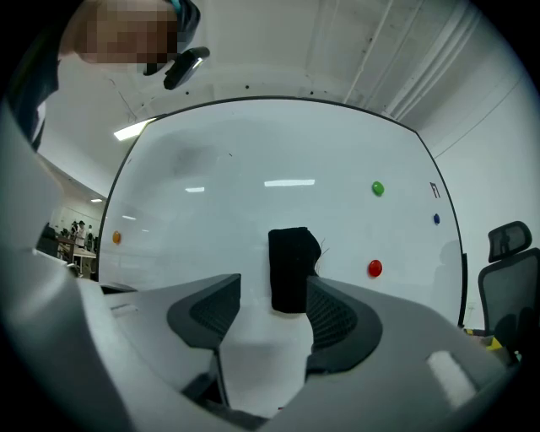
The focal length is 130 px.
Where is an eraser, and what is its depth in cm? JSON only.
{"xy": [292, 269], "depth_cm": 16.3}
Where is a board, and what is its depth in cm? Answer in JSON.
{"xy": [254, 212], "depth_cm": 21.6}
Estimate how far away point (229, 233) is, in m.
0.204
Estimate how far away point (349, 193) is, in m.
0.228
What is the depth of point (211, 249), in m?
0.196
